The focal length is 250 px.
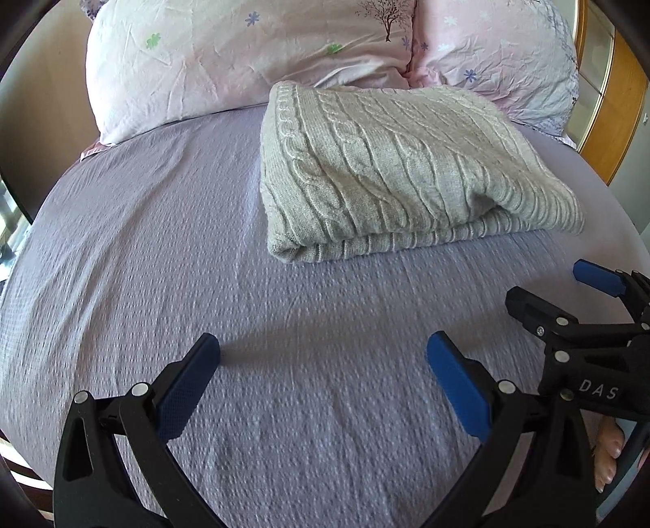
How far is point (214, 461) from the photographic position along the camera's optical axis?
0.082 m

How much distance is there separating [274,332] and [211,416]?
55 millimetres

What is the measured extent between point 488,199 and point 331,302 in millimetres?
118

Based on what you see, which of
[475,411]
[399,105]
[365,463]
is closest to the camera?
[475,411]

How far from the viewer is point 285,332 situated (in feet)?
0.400

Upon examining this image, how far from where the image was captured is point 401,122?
0.135 metres

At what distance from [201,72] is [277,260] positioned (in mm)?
291

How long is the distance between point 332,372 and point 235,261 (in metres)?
0.084

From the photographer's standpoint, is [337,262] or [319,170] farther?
[337,262]

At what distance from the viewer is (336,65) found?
0.258 meters

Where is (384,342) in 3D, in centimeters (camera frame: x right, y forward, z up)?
(3.2, 12.0, -3.9)

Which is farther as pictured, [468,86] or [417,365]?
[468,86]

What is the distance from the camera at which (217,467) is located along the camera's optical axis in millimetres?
80

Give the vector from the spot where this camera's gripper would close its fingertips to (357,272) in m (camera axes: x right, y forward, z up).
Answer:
(0.021, 0.012, 0.031)

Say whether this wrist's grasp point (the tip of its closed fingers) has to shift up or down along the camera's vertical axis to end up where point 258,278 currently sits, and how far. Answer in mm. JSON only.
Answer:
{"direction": "up", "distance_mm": 28}

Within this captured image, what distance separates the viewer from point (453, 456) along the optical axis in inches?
3.24

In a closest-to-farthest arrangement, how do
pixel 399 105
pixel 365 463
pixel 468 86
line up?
pixel 365 463, pixel 399 105, pixel 468 86

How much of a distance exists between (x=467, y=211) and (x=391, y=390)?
10.8cm

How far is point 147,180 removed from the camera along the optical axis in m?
0.194

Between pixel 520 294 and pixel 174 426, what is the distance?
0.600 feet

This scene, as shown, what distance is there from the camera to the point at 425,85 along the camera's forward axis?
11.83 inches

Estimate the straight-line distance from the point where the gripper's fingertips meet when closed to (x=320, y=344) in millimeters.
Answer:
12

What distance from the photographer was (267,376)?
109 mm

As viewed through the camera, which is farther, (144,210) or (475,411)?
(144,210)

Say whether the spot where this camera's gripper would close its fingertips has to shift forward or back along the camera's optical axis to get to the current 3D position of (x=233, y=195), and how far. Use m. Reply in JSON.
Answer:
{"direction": "forward", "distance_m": 0.045}

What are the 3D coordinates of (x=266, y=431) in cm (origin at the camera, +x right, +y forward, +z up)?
(-2.5, 9.4, -7.5)

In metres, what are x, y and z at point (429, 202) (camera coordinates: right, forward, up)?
(0.059, 0.124, 0.035)
